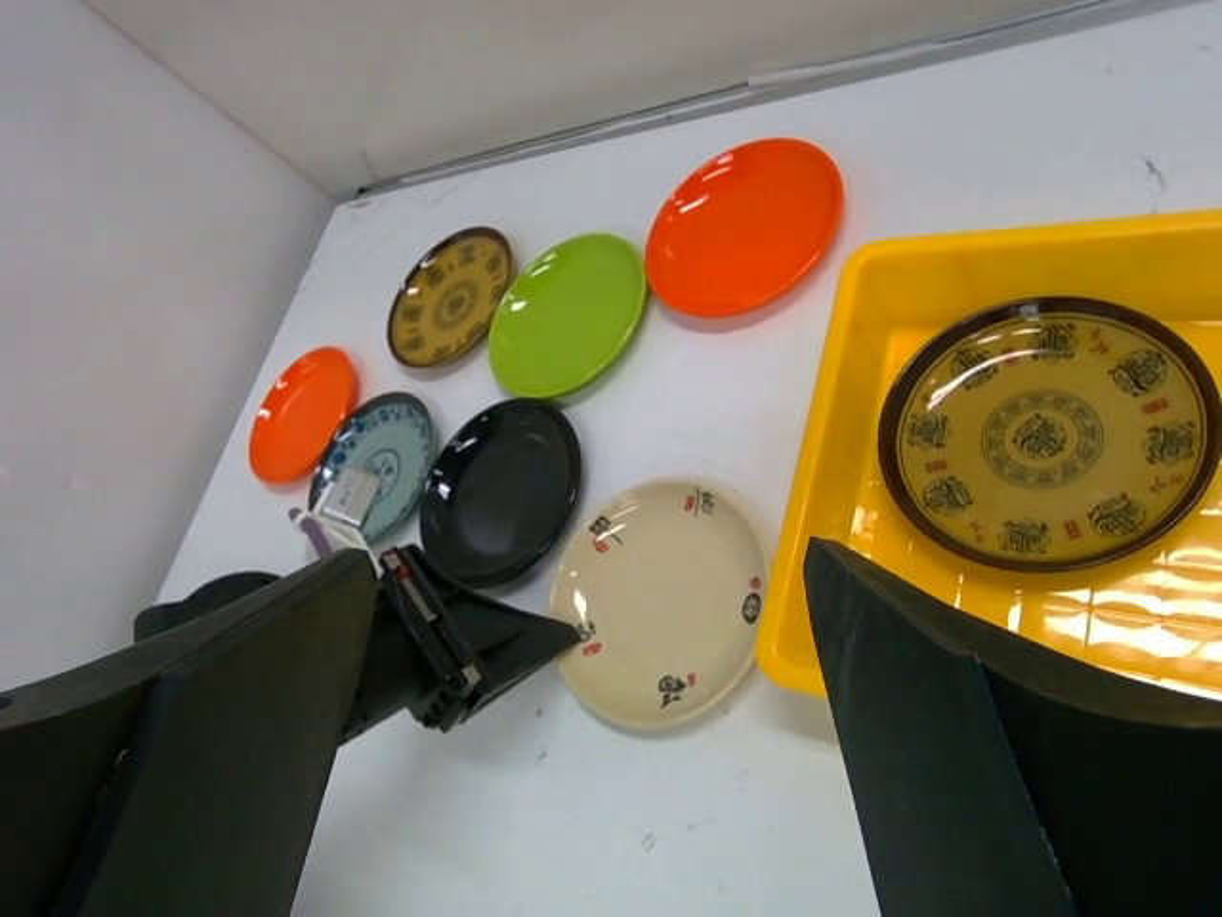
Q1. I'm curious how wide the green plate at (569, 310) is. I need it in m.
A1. 0.150 meters

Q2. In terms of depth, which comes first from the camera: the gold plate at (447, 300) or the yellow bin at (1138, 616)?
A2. the yellow bin

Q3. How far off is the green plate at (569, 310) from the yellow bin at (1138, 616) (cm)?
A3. 43.0 centimeters

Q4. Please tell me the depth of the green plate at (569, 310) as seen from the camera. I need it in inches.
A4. 23.9 inches

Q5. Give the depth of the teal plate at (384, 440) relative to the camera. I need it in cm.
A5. 67.3 centimeters

